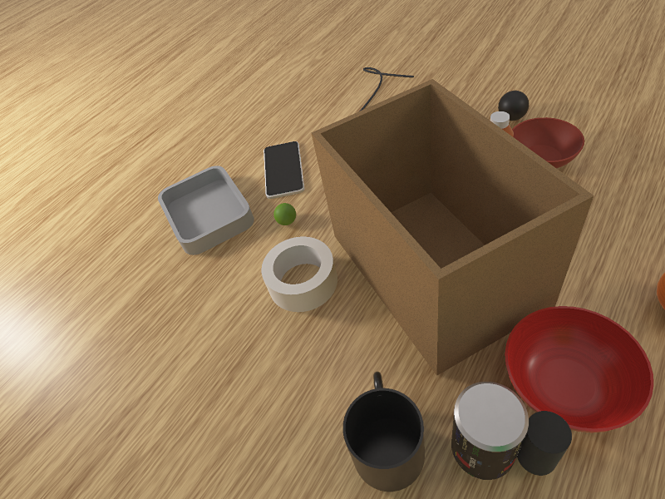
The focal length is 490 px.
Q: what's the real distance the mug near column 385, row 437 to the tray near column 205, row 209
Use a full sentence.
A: A straight line from the mug near column 385, row 437 to the tray near column 205, row 209 would be 21.4 in long.
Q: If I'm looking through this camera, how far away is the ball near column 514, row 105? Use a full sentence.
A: The ball near column 514, row 105 has a depth from the camera of 36.4 in.
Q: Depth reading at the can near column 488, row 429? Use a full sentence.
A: The distance between the lens and the can near column 488, row 429 is 19.5 in.
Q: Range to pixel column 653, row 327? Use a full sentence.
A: In this image, the depth of pixel column 653, row 327 is roughly 25.7 in.
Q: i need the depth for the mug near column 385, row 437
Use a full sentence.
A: The distance between the lens and the mug near column 385, row 437 is 24.0 in.
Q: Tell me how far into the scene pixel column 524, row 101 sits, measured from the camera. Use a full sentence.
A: From the viewpoint of this photo, pixel column 524, row 101 is 36.3 in away.
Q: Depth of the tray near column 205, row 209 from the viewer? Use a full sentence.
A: The scene depth at the tray near column 205, row 209 is 36.8 in.
